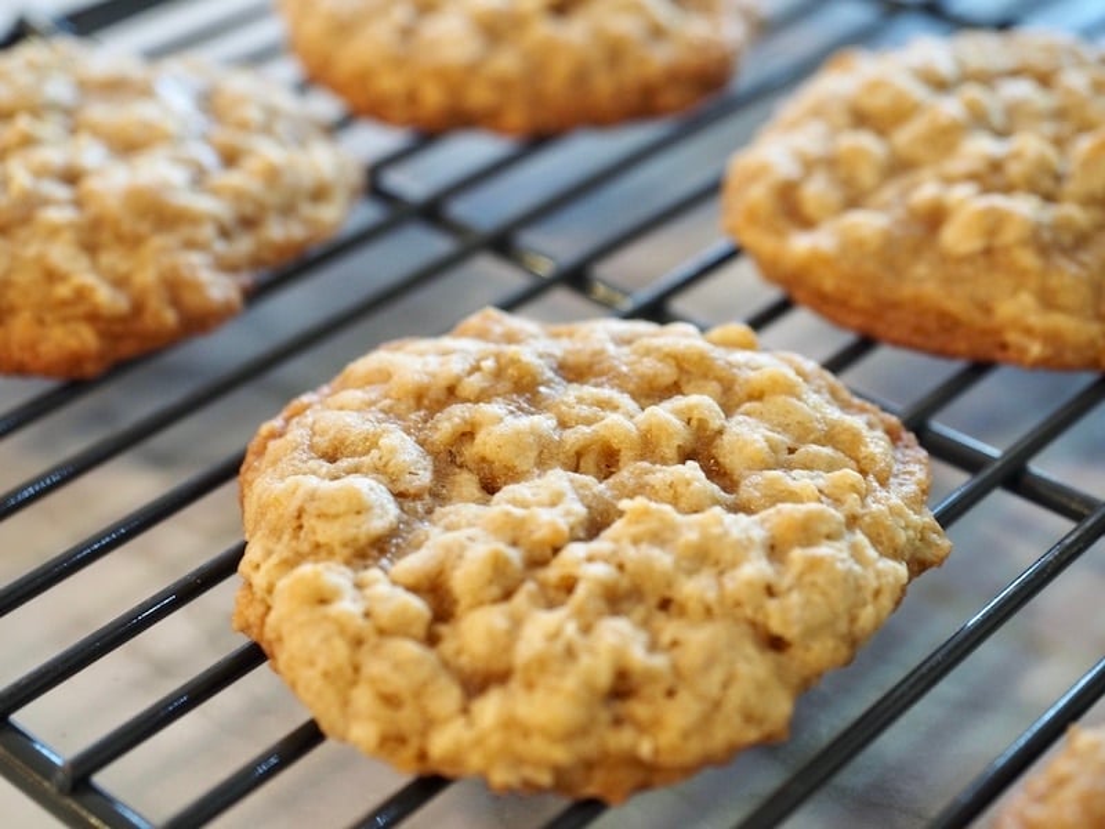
Query: Measure the straight-line distance from the round cookie at x=572, y=549 to the spot at pixel x=365, y=661. Use centimeters.
Result: 2.5 cm
Query: Measure the straight-line distance from the spot at pixel x=688, y=593 to the spot at pixel x=1002, y=304.
A) 1.6 cm B) 3.5 cm C) 7.7 cm D) 0.7 cm
Result: C) 7.7 cm
Query: Please tell me the depth of the spot at pixel x=688, y=593 as seen from the camera.
A) 11.9 cm B) 23.3 cm
Result: B) 23.3 cm
Query: How far does the camera sit from the round cookie at x=572, y=549?
A) 23.7 cm B) 48.6 cm
Result: A) 23.7 cm
Query: If I'm looking through this camera, how far away is the spot at pixel x=1002, y=304?
A) 14.4 cm B) 40.5 cm C) 20.3 cm D) 28.7 cm
Result: D) 28.7 cm
